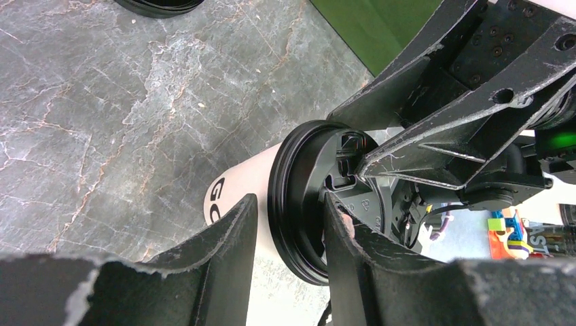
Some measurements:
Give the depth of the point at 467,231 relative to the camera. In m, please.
Its depth is about 0.559 meters.
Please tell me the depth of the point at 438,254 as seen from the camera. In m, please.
Roughly 0.466 meters.
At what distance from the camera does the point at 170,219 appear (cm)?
Approximately 20.9 centimeters.
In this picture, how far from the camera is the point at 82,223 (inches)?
The point at 82,223 sits about 6.9 inches away.
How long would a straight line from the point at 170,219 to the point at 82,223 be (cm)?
5.2 centimeters
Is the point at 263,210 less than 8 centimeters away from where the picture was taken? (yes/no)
No.
